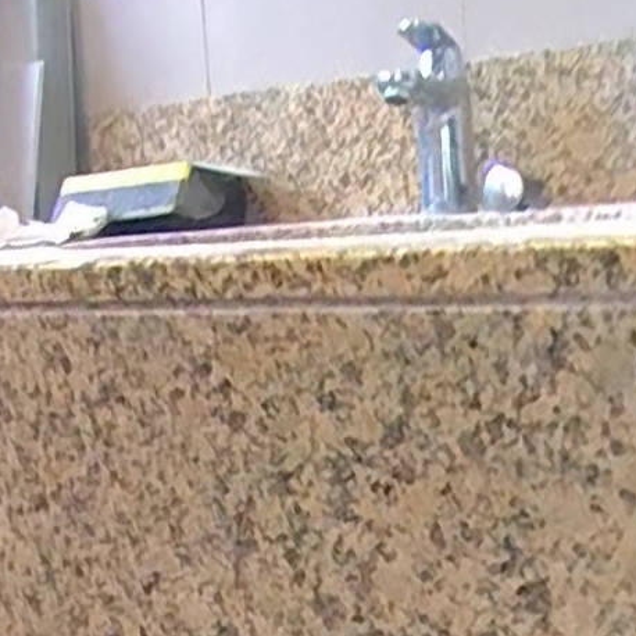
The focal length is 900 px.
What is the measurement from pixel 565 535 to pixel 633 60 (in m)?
0.618

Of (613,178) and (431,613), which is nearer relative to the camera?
(431,613)

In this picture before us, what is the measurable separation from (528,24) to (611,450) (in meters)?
0.703

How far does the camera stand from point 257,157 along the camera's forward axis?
101.4cm

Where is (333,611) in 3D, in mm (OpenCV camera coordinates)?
(6, 116, 360)

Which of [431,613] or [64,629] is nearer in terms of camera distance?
[431,613]

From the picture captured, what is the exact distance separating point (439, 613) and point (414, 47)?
58.2cm

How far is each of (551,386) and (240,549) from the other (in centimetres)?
14.7

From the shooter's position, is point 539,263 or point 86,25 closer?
point 539,263

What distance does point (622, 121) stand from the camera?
0.834m

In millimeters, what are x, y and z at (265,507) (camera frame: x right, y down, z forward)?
(-21, 77, 367)

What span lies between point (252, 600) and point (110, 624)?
0.079 m

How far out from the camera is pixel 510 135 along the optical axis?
2.895 feet

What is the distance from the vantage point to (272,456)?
0.363 meters

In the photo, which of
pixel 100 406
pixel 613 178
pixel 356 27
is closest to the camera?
pixel 100 406

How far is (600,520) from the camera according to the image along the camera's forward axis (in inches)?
12.33

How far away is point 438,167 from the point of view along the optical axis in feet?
2.765

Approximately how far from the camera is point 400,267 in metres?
0.330

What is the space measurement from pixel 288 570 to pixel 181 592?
0.056 metres

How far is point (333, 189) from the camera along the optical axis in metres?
0.965

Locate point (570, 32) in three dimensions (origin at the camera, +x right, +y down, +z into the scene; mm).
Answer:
(259, -294, 928)

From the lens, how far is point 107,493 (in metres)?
0.400

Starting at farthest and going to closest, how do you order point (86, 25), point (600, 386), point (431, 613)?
point (86, 25)
point (431, 613)
point (600, 386)
